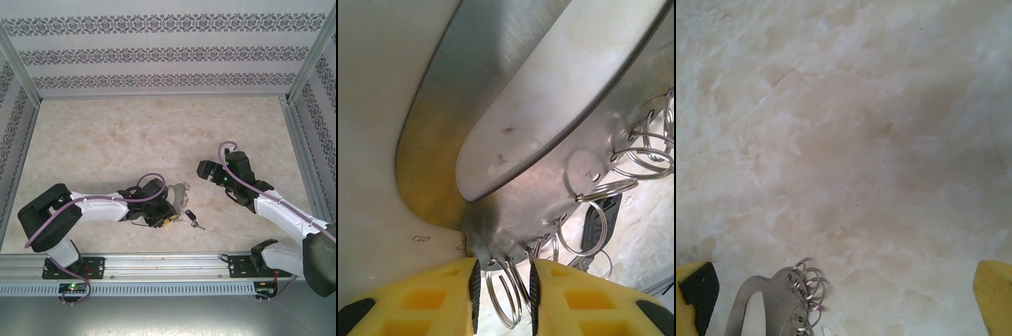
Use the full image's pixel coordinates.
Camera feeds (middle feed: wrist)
Prompt: Which is further off, pixel (474,11) or pixel (444,290)?
Response: Pixel (444,290)

Prompt: Which sits closer to the camera, pixel (672,140) or pixel (517,66), in this frame?
Response: Pixel (517,66)

Prompt: Say the depth of pixel (660,18).
Response: 0.08m

